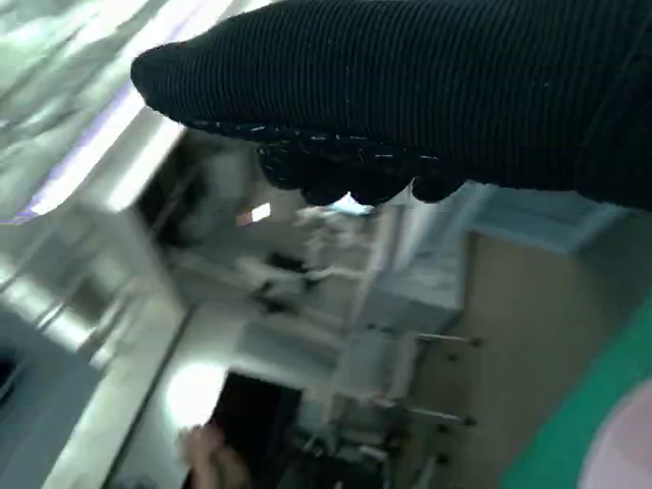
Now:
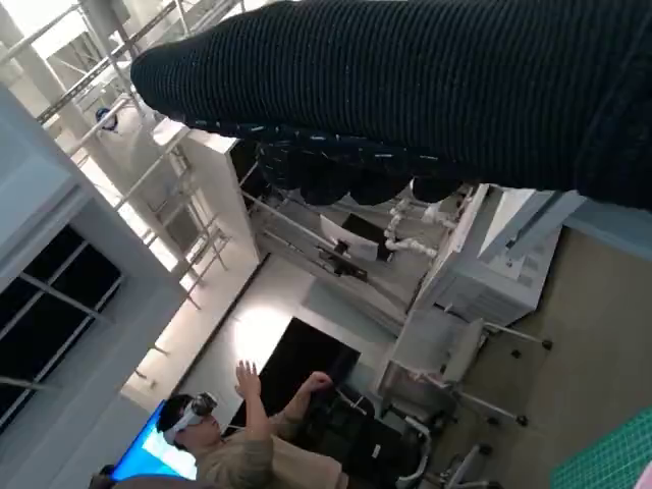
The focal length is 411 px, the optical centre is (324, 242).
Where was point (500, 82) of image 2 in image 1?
on the gripper
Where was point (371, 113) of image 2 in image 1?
on the gripper
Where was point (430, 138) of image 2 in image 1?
on the gripper
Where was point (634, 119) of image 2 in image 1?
on the gripper
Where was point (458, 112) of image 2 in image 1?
on the gripper
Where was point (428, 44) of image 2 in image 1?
on the gripper
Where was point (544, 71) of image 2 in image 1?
on the gripper
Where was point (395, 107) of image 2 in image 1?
on the gripper
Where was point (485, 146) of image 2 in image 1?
on the gripper
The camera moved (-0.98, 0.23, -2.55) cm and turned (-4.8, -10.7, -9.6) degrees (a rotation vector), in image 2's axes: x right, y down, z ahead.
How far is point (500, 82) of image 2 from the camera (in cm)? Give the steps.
Same point in image 1: it moves with the camera, so can't triangulate
Estimated depth ≈ 6.3 cm
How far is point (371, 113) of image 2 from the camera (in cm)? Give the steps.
Same point in image 1: it moves with the camera, so can't triangulate
Estimated depth ≈ 7.3 cm
